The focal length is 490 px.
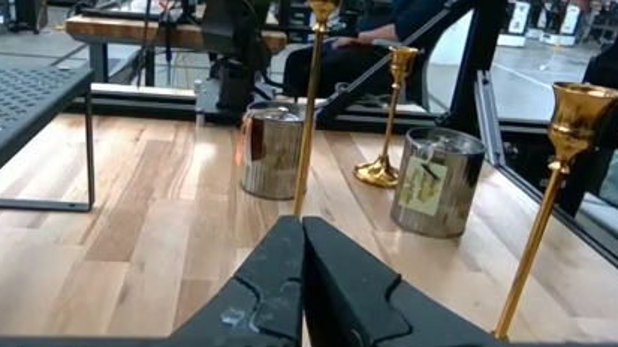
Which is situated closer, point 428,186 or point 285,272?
point 285,272

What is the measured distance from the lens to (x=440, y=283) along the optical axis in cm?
45.2

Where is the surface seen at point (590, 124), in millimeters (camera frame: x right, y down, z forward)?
(144, -25, 265)

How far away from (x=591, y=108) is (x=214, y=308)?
0.252m

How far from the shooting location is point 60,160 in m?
0.569

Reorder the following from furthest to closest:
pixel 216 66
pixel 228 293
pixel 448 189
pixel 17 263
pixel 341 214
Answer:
pixel 216 66, pixel 341 214, pixel 448 189, pixel 17 263, pixel 228 293

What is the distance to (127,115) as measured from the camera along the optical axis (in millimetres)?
774

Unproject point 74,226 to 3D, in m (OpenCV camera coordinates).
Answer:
(-0.227, 0.051, 0.447)

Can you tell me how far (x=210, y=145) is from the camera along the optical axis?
694mm

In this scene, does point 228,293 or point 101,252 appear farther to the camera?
point 101,252

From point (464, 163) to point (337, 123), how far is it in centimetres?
37.2

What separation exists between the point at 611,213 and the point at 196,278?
3.192 m

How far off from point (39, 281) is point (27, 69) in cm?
18.3

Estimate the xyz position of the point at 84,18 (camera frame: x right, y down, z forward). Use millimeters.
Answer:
(-797, -551, 1632)

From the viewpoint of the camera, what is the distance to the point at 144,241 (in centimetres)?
44.3

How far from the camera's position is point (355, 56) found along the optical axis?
178.2 centimetres

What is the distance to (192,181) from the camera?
0.575 metres

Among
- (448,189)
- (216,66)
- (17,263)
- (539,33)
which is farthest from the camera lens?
(539,33)

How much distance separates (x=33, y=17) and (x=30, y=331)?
144.29 inches

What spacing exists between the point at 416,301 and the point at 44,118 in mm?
321

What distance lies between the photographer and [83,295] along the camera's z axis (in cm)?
36.2

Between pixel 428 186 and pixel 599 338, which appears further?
pixel 428 186

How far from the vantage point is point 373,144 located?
2.600ft
